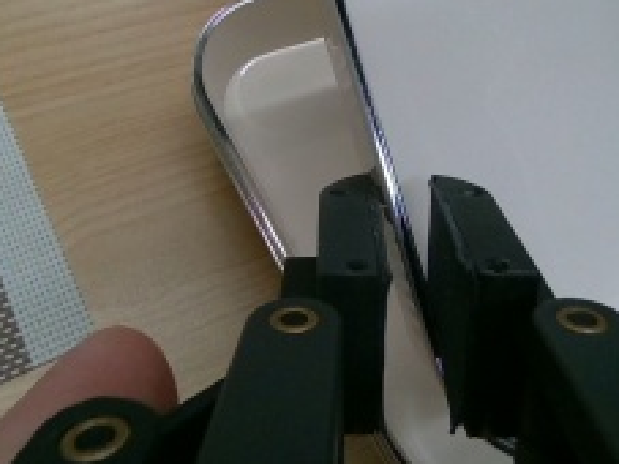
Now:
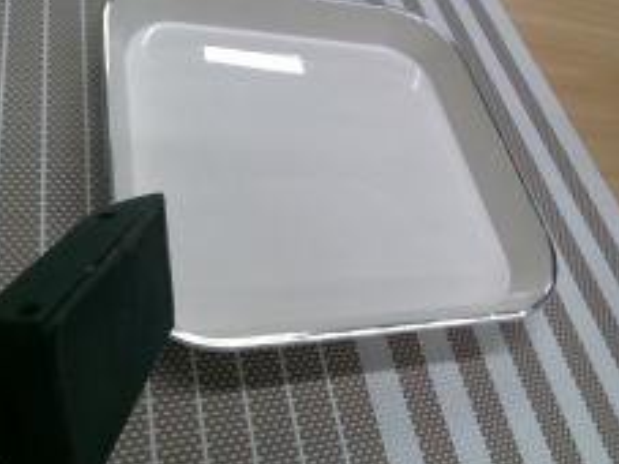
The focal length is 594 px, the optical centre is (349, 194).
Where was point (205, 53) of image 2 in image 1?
out of view
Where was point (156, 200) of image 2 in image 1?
on the gripper
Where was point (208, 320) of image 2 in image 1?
out of view
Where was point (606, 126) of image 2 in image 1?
out of view
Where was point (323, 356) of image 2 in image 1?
out of view
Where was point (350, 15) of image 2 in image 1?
out of view
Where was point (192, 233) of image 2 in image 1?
out of view
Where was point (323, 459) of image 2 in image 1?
out of view
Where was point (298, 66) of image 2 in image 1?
out of view
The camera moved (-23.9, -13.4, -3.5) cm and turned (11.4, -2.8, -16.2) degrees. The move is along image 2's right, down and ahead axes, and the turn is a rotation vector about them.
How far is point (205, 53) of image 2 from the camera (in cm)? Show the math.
Match in image 1: out of view, so can't triangulate
Estimated depth ≈ 23.2 cm
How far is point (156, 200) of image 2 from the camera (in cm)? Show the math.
Match in image 1: it moves with the camera, so can't triangulate
Estimated depth ≈ 9.2 cm
